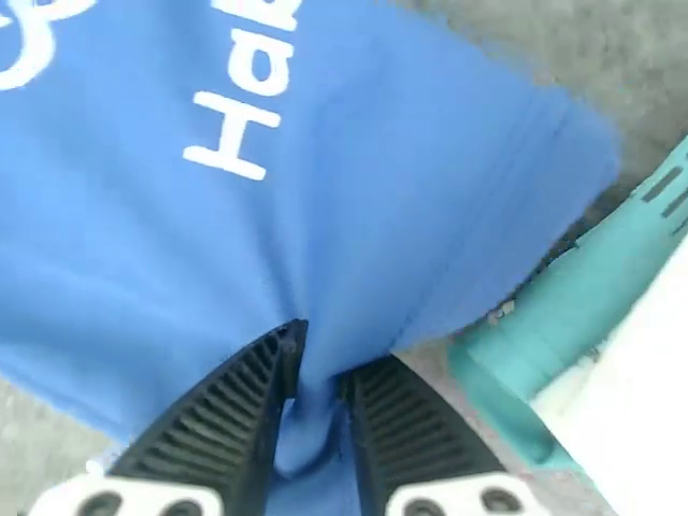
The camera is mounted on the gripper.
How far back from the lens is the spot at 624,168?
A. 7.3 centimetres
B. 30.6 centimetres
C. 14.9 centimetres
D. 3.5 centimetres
C. 14.9 centimetres
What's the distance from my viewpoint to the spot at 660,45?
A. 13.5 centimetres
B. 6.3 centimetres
A. 13.5 centimetres
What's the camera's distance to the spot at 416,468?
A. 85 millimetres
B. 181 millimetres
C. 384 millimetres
A. 85 millimetres
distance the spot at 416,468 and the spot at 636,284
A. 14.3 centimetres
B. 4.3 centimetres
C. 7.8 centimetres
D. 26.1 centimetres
C. 7.8 centimetres
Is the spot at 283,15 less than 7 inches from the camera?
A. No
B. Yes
B. Yes
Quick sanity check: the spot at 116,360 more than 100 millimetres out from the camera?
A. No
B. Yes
B. Yes
